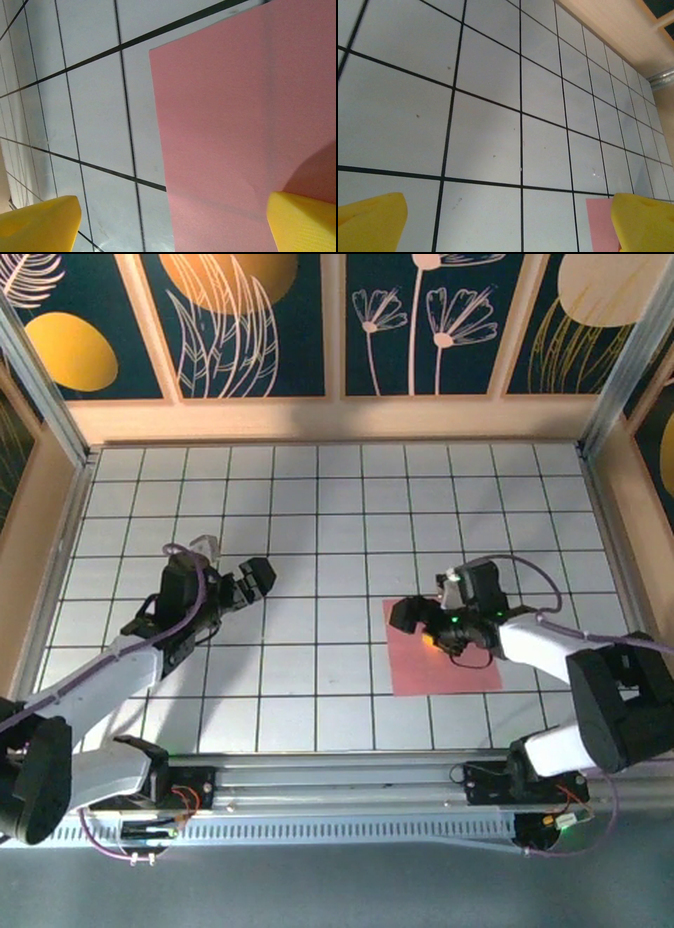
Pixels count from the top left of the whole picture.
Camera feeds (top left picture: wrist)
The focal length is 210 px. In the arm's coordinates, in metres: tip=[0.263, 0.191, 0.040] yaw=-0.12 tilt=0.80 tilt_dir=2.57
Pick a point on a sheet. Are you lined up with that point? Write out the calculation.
Sheet: at (226, 121)
Where the gripper would land, going straight down: (209, 183)
Offset right in the picture ≈ 0.010 m
Offset up in the picture ≈ 0.035 m
Picture right, in the arm's axes = (cos(yaw), sin(yaw)) = (cos(-0.12), sin(-0.12)) = (0.993, -0.120)
Picture up, in the arm's axes = (-sin(yaw), cos(yaw)) = (0.120, 0.993)
Move = offset right × picture right + offset up × picture up = 0.010 × (0.993, -0.120) + 0.035 × (0.120, 0.993) = (0.014, 0.034) m
Target = tip + move = (0.263, 0.191) + (0.014, 0.034) = (0.277, 0.225) m
Distance to move = √(0.014² + 0.034²) = 0.037 m
Lined up (within 0.02 m)? 0.037 ≥ 0.02, so no
